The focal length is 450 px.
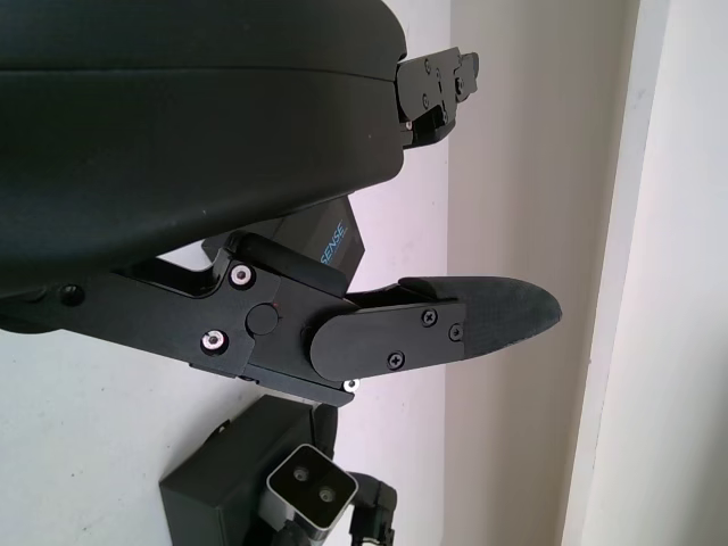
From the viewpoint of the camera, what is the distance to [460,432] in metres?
0.690

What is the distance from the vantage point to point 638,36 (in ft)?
1.379

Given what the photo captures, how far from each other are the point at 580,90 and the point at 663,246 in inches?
7.76

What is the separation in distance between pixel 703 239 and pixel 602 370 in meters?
0.181

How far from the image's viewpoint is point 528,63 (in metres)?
0.496

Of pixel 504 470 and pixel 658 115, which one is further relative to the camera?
pixel 504 470

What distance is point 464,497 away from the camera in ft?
2.375

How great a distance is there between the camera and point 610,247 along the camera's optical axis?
481mm

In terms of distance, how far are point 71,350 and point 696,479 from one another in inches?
28.45

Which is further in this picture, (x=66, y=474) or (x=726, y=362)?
(x=726, y=362)

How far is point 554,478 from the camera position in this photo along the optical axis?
63.6 centimetres

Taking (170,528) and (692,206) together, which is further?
(692,206)

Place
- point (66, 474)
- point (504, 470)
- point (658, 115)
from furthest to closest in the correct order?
point (504, 470), point (658, 115), point (66, 474)

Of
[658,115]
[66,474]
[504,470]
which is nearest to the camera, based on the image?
[66,474]

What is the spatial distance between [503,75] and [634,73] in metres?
0.134

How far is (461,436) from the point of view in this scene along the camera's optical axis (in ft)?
2.265

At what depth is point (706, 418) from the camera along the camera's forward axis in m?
0.546

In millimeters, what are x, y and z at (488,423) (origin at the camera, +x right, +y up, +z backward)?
(186, -230, -661)

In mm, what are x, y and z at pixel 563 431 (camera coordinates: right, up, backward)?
(275, -223, -608)

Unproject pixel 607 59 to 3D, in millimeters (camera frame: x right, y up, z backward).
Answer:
(254, 217, -459)

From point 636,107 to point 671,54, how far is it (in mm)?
64

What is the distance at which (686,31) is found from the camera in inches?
16.97

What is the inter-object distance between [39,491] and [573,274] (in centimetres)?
53.6
